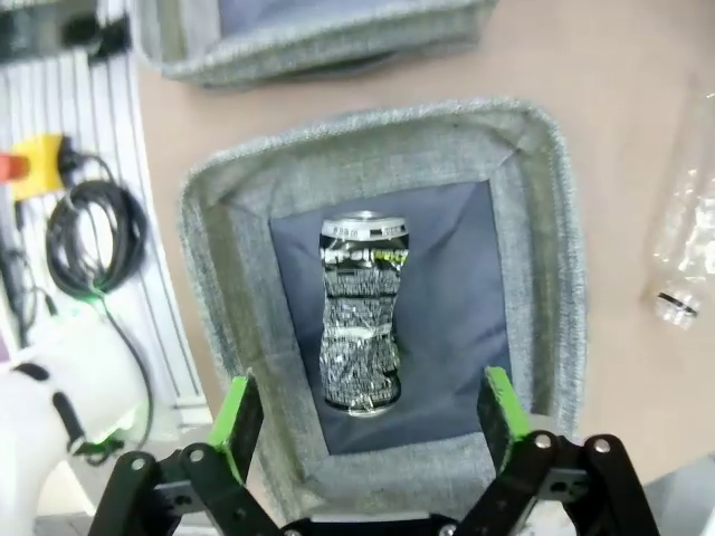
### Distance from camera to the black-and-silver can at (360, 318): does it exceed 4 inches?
Yep.

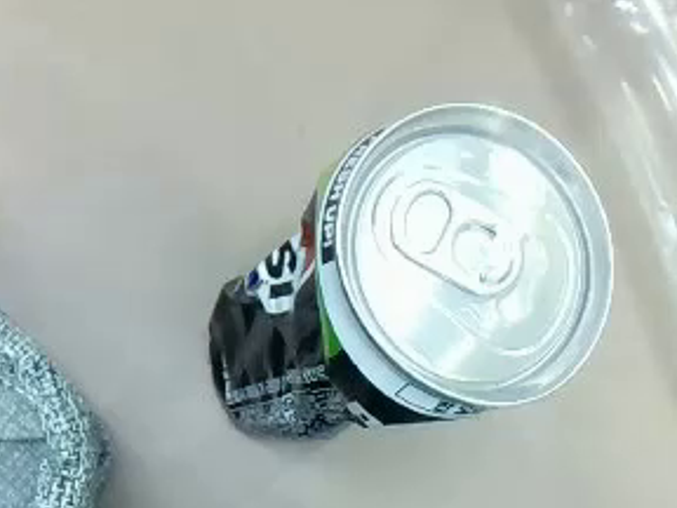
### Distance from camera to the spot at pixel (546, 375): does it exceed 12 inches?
Nope.

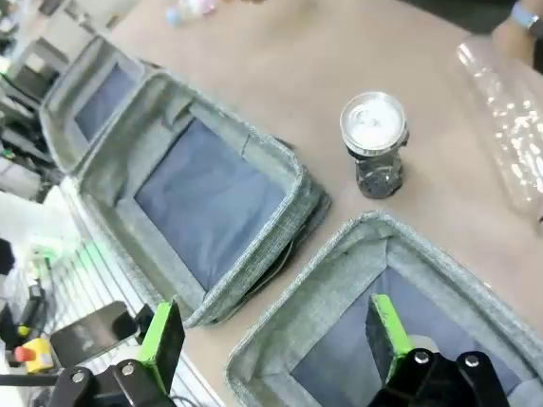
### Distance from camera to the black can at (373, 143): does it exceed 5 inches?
Yep.

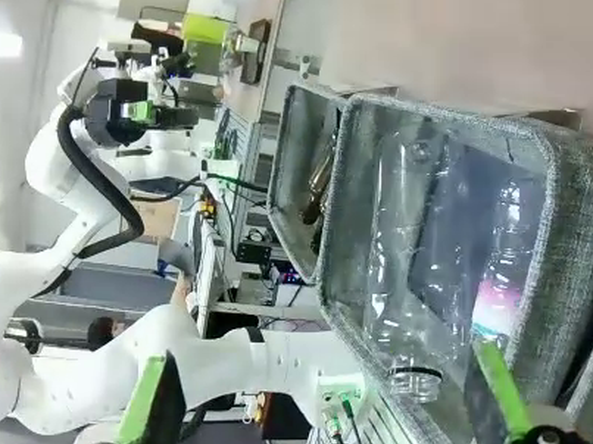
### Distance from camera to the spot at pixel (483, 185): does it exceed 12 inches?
Yep.

